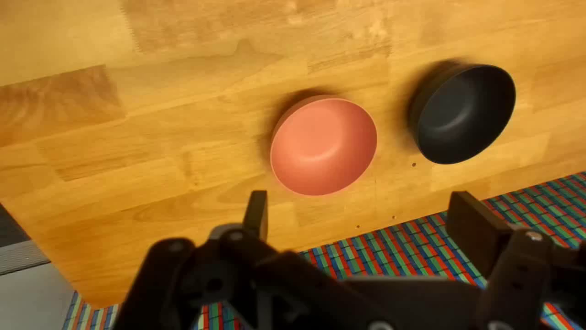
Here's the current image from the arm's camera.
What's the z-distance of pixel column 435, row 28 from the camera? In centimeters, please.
About 51.5 cm.

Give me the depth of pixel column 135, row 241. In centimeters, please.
About 60.3 cm.

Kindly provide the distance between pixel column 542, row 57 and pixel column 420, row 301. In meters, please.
About 0.685 m.

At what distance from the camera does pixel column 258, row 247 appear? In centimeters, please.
About 10.8 cm.

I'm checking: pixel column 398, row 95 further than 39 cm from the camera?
Yes.

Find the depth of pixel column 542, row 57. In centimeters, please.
About 59.2 cm.

